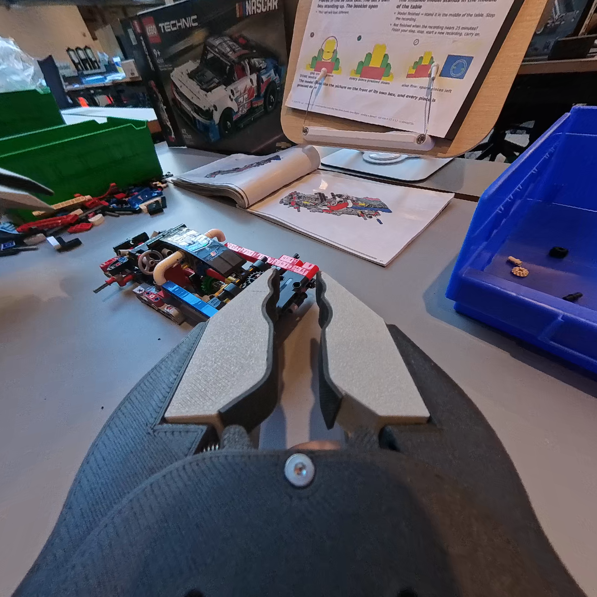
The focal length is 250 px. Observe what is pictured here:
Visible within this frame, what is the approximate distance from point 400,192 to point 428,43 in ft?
0.598

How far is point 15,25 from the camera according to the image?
473.9 cm

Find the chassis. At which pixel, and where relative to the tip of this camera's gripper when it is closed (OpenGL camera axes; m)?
[200,274], offset (-0.093, 0.009, -0.085)

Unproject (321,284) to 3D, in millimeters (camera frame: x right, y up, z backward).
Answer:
(11, 7, -122)

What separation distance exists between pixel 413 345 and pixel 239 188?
0.371 m

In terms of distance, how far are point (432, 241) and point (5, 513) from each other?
41.5 cm

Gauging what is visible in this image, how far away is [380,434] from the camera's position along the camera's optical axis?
0.063 meters

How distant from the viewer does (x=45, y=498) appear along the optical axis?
152 millimetres

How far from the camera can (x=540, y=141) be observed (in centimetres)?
21.3

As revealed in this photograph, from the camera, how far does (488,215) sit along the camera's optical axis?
0.585 feet

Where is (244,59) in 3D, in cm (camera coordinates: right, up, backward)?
(-10.9, 47.9, -50.2)

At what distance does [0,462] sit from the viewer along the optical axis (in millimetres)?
169

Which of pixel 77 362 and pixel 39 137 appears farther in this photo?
pixel 39 137

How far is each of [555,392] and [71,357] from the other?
382 millimetres

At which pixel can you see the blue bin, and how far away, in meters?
[533,258], 0.257 meters

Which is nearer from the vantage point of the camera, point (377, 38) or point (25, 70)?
point (377, 38)

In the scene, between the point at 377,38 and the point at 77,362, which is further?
the point at 377,38

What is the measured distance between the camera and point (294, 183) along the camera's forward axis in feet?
1.474

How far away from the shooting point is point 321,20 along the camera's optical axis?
1.296 ft
